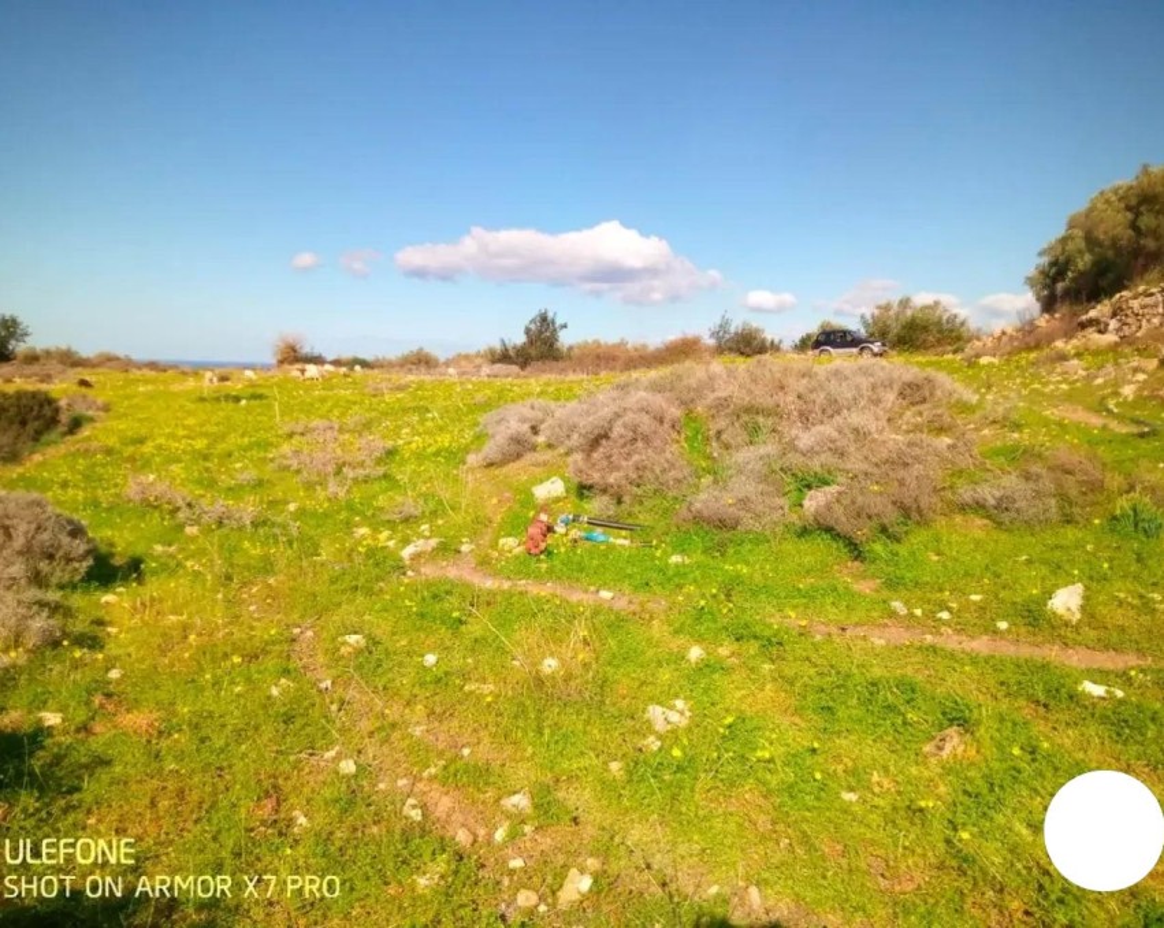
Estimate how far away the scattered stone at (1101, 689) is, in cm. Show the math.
Edge pixels: (1078, 685), (1122, 697)
Physical size ≈ 38.7 cm
Apparent size = √((1122 − 1078)² + (697 − 685)²) = 46 px
Focal length ≈ 620 px
Distance = focal length × physical size ÷ apparent size = 620 × 38.7 ÷ 46 = 521.6 cm
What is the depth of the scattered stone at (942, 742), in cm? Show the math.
Edge pixels: (925, 754), (964, 730)
Physical size ≈ 36.4 cm
Apparent size = √((964 − 925)² + (754 − 730)²) = 46 px
Distance = focal length × physical size ÷ apparent size = 620 × 36.4 ÷ 46 = 490.6 cm
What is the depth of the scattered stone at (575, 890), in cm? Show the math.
Edge pixels: (580, 870), (560, 908)
Physical size ≈ 27.8 cm
Apparent size = √((580 − 560)² + (908 − 870)²) = 43 px
Distance = focal length × physical size ÷ apparent size = 620 × 27.8 ÷ 43 = 400.8 cm
